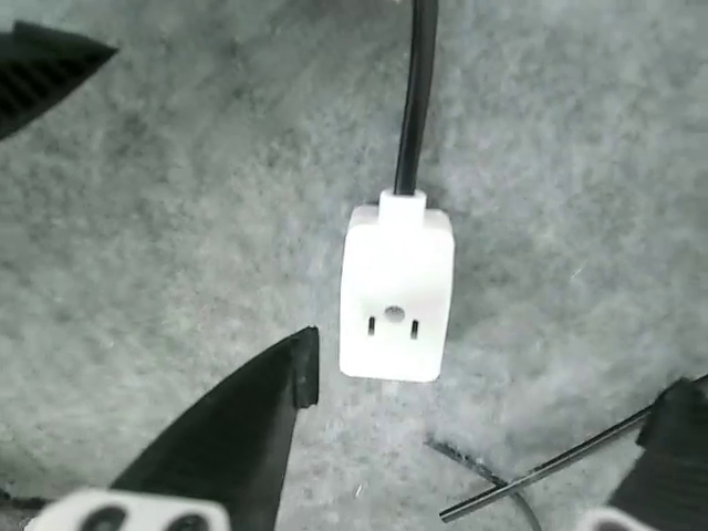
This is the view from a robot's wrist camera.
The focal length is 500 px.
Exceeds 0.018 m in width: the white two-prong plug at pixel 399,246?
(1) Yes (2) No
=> (1) Yes
